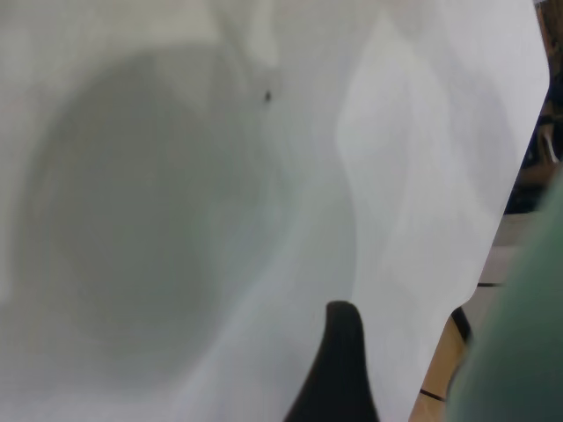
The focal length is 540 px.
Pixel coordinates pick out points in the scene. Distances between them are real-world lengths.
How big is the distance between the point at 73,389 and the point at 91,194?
69mm

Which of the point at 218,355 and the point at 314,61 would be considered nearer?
the point at 218,355

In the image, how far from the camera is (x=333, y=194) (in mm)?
318

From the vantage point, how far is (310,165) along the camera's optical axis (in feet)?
0.993

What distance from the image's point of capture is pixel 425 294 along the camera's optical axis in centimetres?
40.3

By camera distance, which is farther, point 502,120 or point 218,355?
point 502,120

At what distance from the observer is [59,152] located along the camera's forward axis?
191 mm

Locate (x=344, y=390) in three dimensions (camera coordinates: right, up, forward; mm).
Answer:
(9, -29, 90)

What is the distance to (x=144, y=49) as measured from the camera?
8.70 inches

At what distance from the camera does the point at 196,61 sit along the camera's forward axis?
9.51 inches

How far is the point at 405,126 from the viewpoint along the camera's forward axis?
39.3 cm

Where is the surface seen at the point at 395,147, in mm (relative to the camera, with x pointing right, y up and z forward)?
(76, 49, 379)

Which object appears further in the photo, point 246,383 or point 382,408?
point 382,408

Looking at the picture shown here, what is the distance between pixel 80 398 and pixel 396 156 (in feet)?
0.861

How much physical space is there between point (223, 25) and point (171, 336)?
5.69 inches

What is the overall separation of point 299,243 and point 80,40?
14.6cm

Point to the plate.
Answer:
[528,334]

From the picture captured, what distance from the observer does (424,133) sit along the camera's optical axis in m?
0.415
